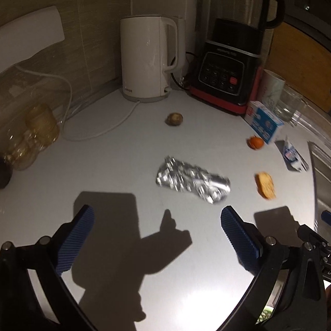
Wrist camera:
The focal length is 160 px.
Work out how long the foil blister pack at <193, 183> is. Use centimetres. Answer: Approximately 12.5 cm.
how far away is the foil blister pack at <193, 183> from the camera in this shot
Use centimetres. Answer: Approximately 24.5 cm.
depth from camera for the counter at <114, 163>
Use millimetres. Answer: Approximately 288 mm.
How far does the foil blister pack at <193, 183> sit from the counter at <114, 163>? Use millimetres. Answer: Approximately 148 mm.
